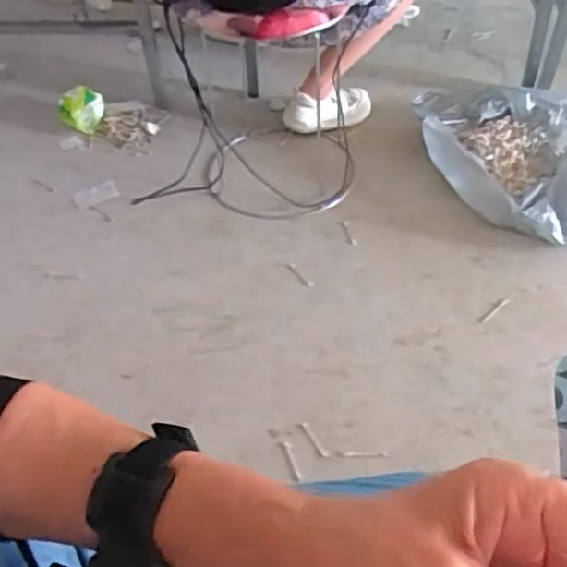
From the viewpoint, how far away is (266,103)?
175.4cm

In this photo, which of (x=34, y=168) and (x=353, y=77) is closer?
(x=34, y=168)

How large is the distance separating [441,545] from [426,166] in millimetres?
1370

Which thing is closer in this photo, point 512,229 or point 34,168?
point 512,229

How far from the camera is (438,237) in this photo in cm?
141.2

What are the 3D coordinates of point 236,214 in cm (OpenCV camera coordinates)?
(-10.2, -15.3, 147.9)

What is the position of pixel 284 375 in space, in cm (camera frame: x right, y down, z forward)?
(0.3, 16.6, 121.1)

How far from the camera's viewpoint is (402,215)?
1467mm

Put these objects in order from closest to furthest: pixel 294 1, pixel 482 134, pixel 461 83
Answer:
pixel 294 1 < pixel 482 134 < pixel 461 83

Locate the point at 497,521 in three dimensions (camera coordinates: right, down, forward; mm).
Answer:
(78, 87, 241)

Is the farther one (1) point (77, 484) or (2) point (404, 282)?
(2) point (404, 282)

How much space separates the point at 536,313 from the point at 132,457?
3.677ft

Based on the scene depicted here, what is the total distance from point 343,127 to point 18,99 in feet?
2.881

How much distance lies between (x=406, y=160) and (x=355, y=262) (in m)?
0.347

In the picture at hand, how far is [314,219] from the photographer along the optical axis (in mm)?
1466

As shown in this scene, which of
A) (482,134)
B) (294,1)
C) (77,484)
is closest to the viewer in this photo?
(77,484)

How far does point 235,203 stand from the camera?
1.498 m

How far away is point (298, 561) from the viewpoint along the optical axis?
257mm

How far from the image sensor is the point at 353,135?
1638 millimetres

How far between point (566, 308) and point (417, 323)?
11.46 inches

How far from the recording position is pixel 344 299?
125.4 centimetres

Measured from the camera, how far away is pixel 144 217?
147.6cm

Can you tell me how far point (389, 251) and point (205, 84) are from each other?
765mm
